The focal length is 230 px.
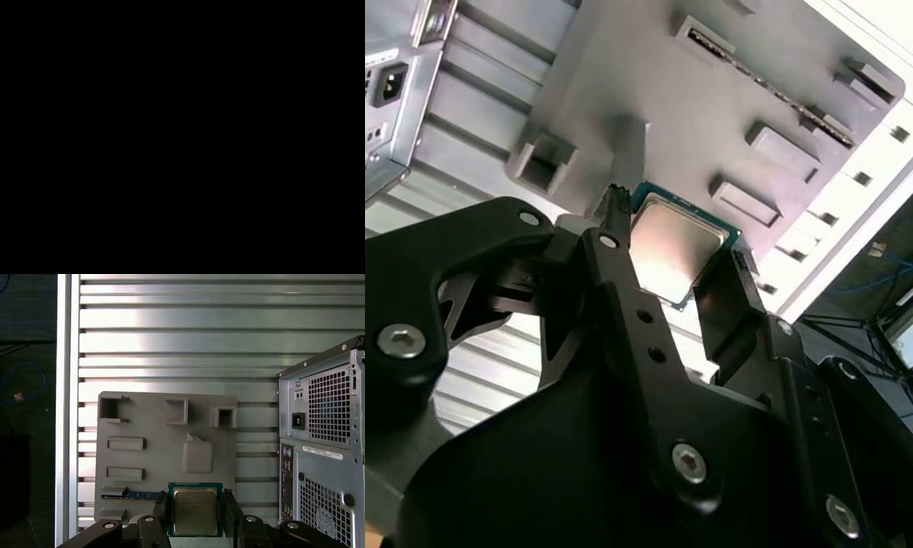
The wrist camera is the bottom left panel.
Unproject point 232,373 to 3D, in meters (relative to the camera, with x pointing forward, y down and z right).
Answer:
(0.360, -0.064, 0.079)

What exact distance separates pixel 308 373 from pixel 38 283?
1497 mm

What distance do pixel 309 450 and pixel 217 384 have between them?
161mm

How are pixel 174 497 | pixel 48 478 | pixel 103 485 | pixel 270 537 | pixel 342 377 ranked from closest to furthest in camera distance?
pixel 270 537
pixel 174 497
pixel 342 377
pixel 103 485
pixel 48 478

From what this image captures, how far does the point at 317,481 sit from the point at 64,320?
1.395 ft

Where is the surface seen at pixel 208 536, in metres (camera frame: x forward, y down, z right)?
(0.149, 0.081, 0.017)

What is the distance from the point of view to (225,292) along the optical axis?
1.191 ft

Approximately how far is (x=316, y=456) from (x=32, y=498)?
55.08 inches

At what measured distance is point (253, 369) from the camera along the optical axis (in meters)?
0.36

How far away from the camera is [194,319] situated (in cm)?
36.2

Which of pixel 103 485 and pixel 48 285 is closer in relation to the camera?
pixel 103 485

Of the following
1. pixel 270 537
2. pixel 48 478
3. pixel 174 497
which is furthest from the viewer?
pixel 48 478

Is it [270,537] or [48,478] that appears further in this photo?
[48,478]

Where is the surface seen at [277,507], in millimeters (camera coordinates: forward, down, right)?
(356, 149, 150)

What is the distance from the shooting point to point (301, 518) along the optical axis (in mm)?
284

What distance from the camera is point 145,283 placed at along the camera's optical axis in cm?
36.3

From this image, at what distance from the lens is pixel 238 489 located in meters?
0.36

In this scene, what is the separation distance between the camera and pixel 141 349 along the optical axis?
14.21 inches

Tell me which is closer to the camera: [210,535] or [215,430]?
[210,535]

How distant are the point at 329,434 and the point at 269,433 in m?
0.11

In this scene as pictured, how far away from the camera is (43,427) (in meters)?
1.21

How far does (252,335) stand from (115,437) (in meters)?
0.27

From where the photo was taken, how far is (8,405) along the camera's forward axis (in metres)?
1.21
